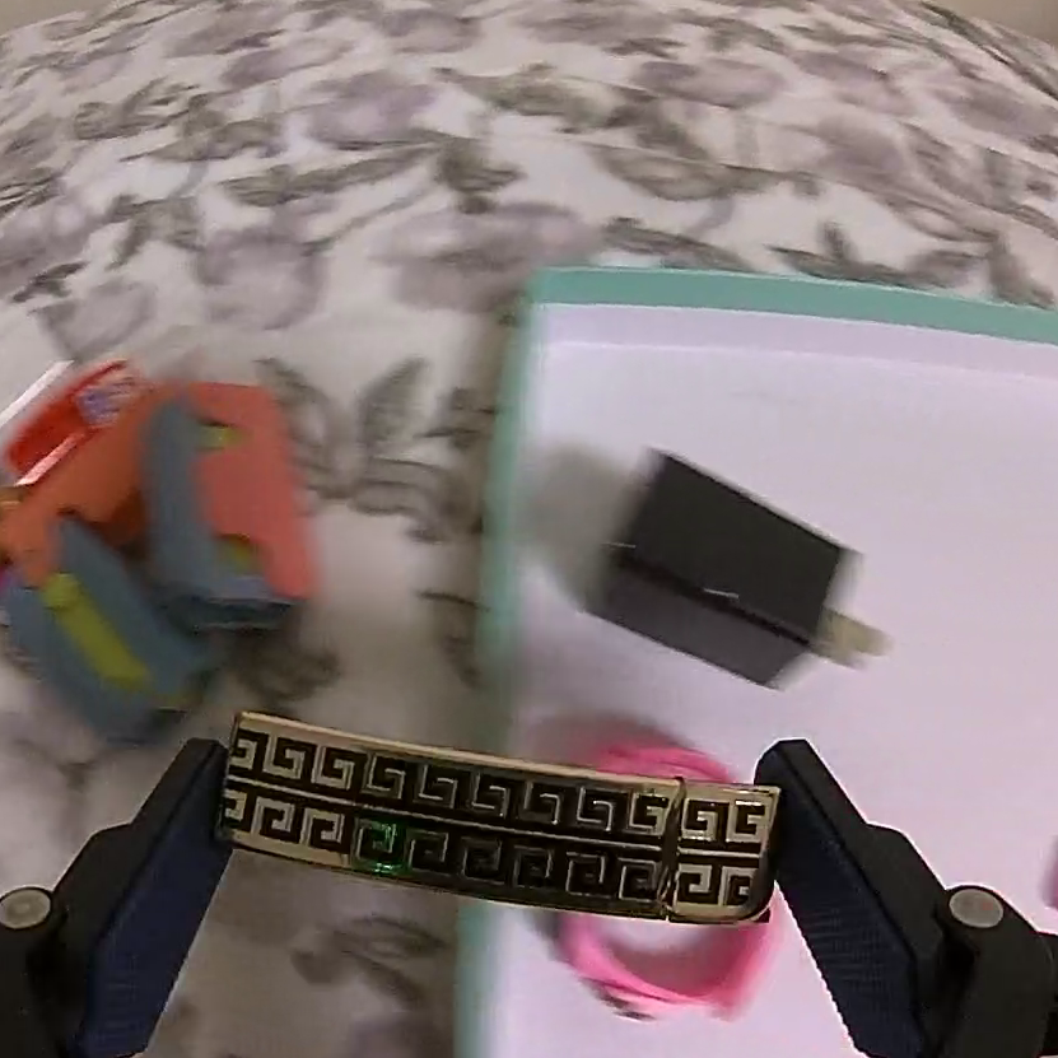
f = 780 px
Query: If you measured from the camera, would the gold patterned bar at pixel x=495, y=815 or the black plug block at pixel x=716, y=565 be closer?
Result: the gold patterned bar
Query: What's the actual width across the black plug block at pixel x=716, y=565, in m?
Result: approx. 0.048 meters
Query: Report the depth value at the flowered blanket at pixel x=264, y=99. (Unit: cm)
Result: approx. 30.9 centimeters
